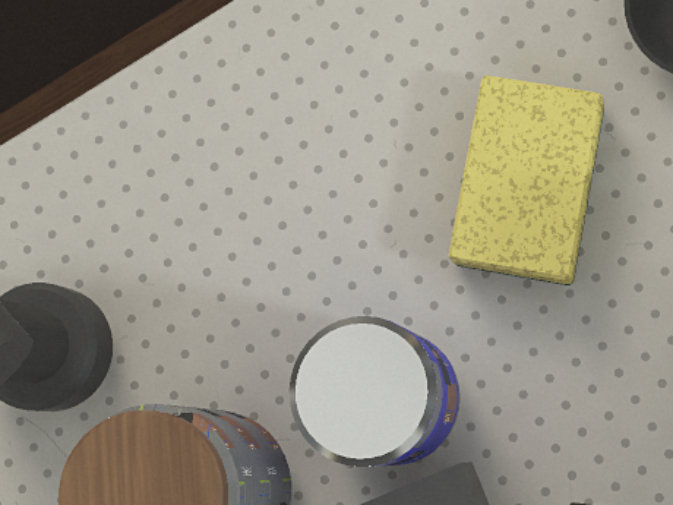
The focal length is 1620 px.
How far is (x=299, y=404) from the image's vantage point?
80.4 centimetres

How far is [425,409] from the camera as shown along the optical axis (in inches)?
31.18

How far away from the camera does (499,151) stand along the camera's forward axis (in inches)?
34.71

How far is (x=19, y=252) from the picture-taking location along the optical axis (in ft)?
3.14

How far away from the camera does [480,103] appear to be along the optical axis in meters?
0.89
